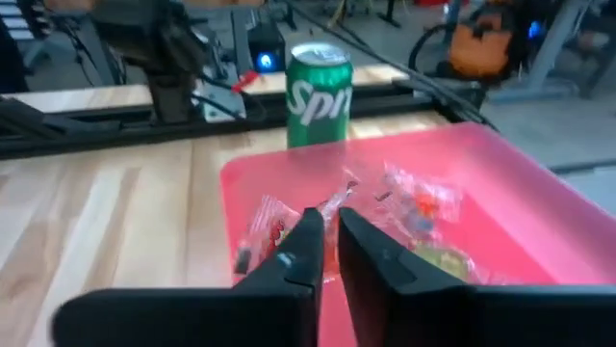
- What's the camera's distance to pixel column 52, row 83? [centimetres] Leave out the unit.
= 234.5
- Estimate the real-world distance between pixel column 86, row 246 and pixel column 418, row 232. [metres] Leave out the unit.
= 0.285
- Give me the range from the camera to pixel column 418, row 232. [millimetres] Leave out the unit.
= 274
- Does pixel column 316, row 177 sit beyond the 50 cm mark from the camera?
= no
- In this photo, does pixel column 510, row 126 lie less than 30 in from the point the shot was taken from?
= no
